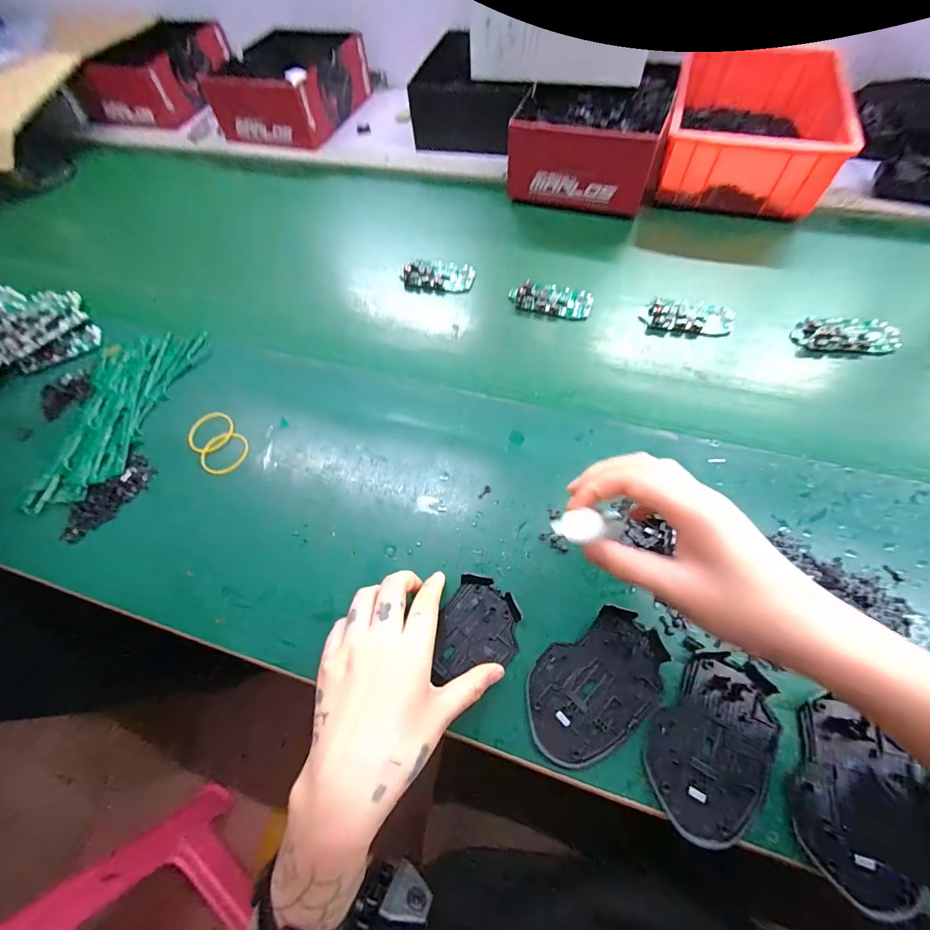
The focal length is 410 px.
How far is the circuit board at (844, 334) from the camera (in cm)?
43.5
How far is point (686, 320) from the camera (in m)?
0.457
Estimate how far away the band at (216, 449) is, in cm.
42.1
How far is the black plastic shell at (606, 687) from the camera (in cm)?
30.1
